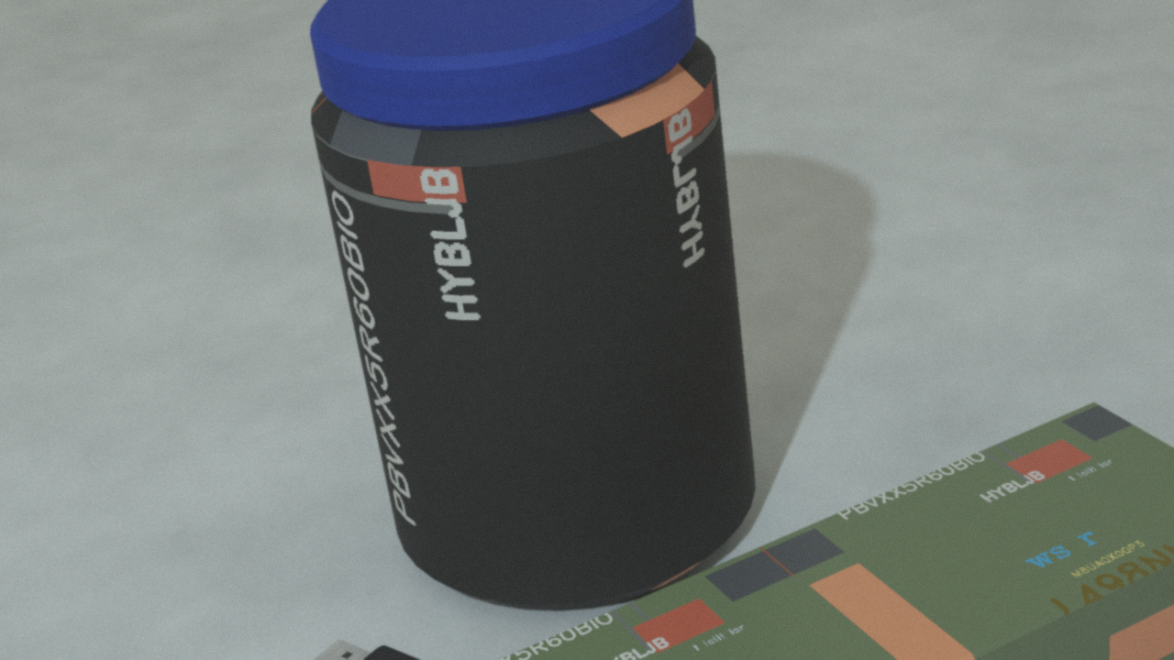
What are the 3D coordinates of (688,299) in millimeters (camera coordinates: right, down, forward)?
(21, -6, 369)

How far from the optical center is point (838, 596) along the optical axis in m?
0.330

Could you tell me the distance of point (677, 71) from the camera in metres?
0.359

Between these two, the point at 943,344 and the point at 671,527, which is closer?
the point at 671,527

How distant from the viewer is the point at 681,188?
1.178 feet

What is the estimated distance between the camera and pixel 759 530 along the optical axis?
0.414 m

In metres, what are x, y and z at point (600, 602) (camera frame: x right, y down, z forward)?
(0.003, 0.059, 0.393)

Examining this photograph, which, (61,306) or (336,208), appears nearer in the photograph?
(336,208)

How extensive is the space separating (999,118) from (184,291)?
27.0 centimetres

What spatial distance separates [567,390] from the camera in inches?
14.32

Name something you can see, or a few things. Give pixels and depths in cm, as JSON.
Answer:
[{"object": "jar", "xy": [539, 287], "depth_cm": 35.2}]

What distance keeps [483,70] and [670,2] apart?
0.137 ft

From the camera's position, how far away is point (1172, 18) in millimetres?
663

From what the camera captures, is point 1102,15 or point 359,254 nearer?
point 359,254

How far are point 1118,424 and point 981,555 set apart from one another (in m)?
0.053

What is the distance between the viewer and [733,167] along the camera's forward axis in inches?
23.41

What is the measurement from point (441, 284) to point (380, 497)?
105 mm

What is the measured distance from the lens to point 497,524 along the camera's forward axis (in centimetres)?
38.1
